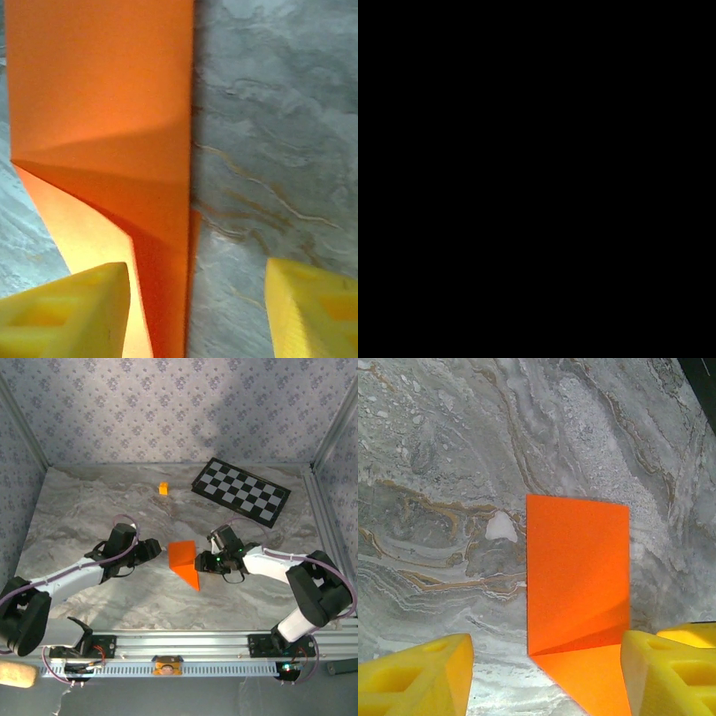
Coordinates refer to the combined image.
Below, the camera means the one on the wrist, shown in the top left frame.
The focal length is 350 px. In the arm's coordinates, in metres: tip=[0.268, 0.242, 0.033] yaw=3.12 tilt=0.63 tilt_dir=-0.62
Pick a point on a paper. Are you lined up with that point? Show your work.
Paper: at (104, 66)
Going straight down, the gripper lands at: (227, 252)
Error right in the image ≈ -0.045 m
Error up in the image ≈ 0.061 m
Image right, in the arm's axes = (cos(yaw), sin(yaw)) = (cos(3.12), sin(3.12)) = (-1.000, 0.022)
Image up, in the arm's axes = (-sin(yaw), cos(yaw)) = (-0.022, -1.000)
Move = error right × image right + error up × image up = -0.045 × (-1.000, 0.022) + 0.061 × (-0.022, -1.000) = (0.044, -0.062) m
Target = tip + move = (0.268, 0.242) + (0.044, -0.062) = (0.312, 0.180) m
Length of the move = √(0.044² + (-0.062)²) = 0.076 m
Lined up (within 0.02 m)? 0.076 ≥ 0.02, so no
